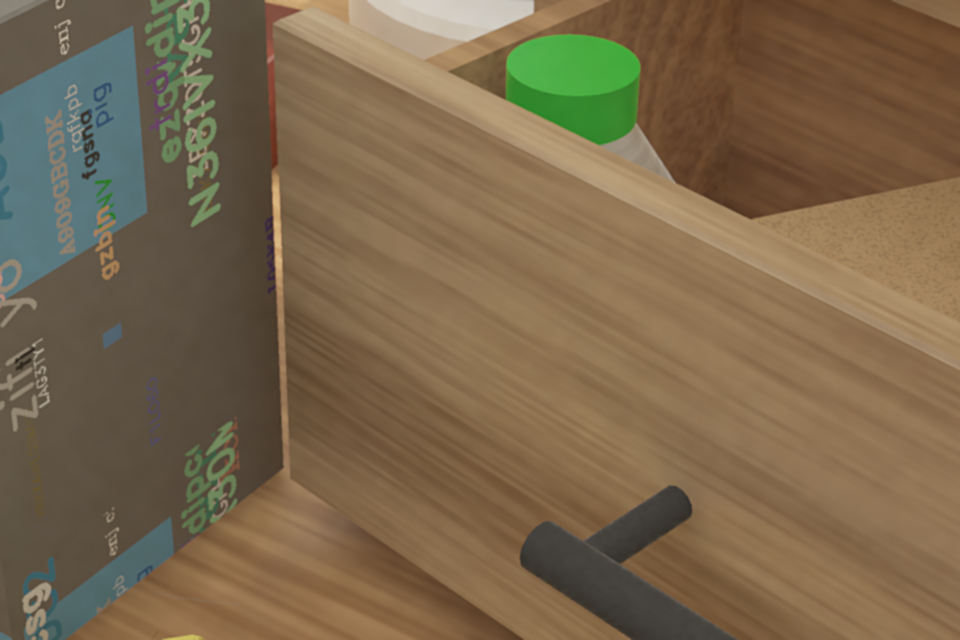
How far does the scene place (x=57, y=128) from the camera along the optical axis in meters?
0.454

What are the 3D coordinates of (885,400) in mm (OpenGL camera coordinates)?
(72, -14, -387)

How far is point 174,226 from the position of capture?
49.9 cm

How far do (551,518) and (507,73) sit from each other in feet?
0.328

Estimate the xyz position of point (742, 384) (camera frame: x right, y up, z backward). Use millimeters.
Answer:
(50, -12, -412)

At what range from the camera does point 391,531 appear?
522 millimetres

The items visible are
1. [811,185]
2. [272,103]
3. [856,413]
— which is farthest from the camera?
[272,103]

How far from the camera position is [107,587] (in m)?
0.525

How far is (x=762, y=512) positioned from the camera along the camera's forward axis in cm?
42.2

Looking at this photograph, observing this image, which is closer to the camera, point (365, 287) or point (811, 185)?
point (365, 287)

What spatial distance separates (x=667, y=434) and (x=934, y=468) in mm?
65

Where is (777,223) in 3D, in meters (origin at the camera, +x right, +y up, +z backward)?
(0.069, 0.022, -0.503)

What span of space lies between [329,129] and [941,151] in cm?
17.1

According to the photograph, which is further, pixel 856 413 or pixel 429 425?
pixel 429 425

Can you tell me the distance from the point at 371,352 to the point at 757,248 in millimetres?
125

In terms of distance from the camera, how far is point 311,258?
0.502 metres

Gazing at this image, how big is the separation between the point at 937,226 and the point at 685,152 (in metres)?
0.108

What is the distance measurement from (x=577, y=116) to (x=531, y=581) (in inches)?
4.10

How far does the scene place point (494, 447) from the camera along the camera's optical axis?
47.8 cm

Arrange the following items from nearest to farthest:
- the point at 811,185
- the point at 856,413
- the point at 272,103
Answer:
the point at 856,413
the point at 811,185
the point at 272,103

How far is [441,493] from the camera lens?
0.500 m

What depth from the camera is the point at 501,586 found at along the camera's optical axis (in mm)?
497
